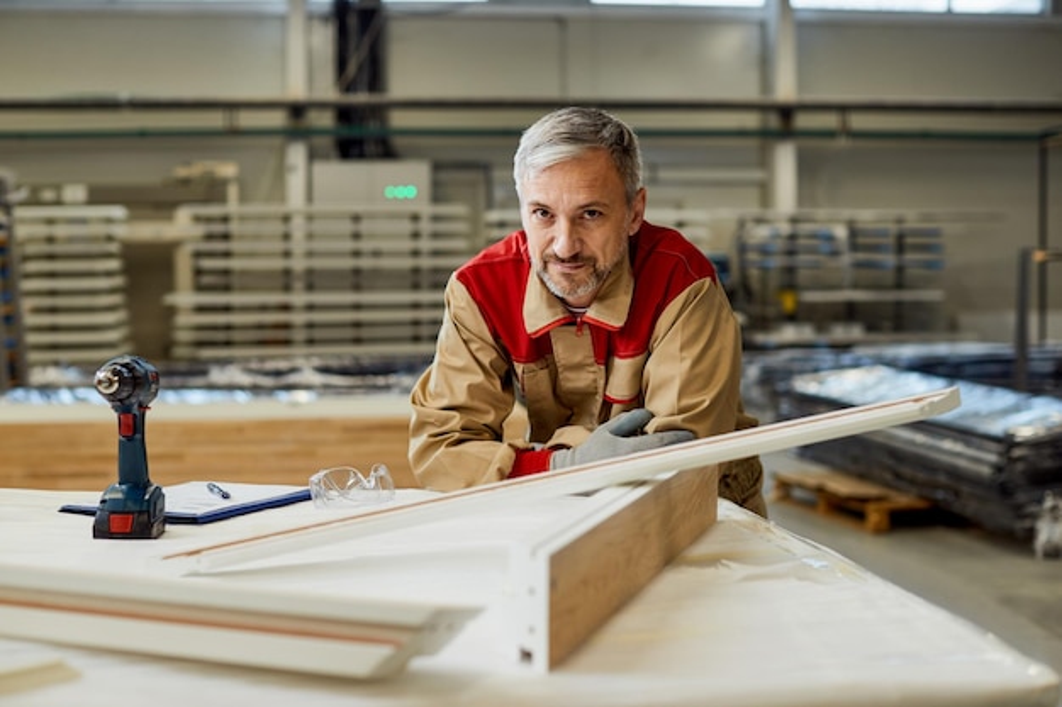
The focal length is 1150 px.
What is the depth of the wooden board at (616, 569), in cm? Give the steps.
Endpoints: (516, 645), (715, 466)
Real size ≈ 35.6 cm
Size in pixels = √((715 - 516)² + (645 - 466)²) = 268 px
Distance from the camera = focal length × real size / size in pixels = 1150 × 35.6 / 268 = 152.8 cm
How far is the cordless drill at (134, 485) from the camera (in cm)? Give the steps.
Endpoints: (129, 355), (128, 538)
Real size ≈ 31.8 cm
Size in pixels = √((129 - 128)² + (538 - 355)²) = 183 px
Distance from the camera = focal length × real size / size in pixels = 1150 × 31.8 / 183 = 199.8 cm
